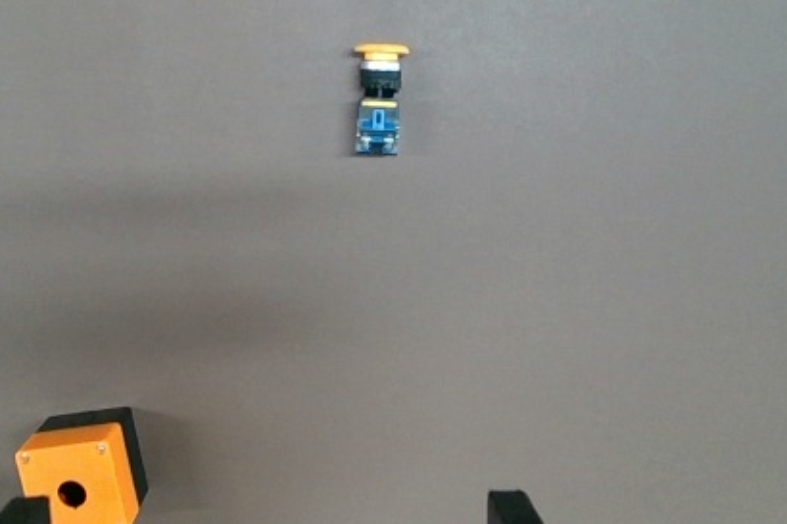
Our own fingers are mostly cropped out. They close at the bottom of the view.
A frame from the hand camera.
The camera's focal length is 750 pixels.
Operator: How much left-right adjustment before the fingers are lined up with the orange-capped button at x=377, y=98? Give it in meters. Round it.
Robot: From here, 0.05m to the right.
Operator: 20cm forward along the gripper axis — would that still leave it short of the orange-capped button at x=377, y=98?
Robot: yep
